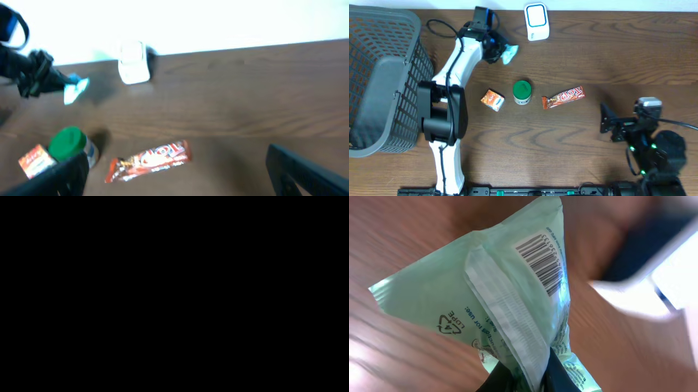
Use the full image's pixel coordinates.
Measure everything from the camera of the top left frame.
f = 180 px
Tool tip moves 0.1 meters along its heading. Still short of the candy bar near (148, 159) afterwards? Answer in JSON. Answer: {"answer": true}
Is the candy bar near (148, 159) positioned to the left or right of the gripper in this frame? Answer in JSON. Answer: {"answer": "left"}
